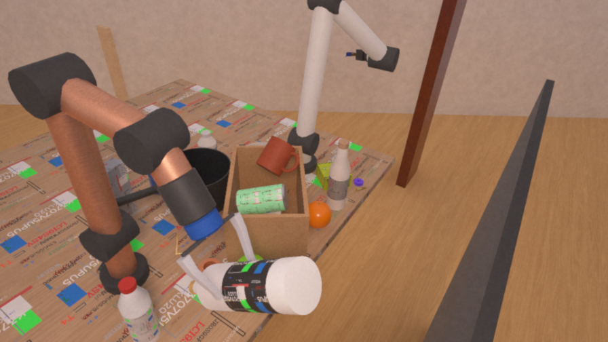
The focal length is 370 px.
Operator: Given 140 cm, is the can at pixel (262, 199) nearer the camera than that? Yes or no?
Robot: yes
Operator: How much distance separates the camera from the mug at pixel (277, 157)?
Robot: 99.7 cm
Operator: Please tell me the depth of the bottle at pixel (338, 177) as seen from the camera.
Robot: 104.4 cm
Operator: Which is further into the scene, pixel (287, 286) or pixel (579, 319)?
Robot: pixel (579, 319)
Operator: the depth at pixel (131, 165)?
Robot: 59.4 cm
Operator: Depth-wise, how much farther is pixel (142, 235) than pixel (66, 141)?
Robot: 38.3 cm
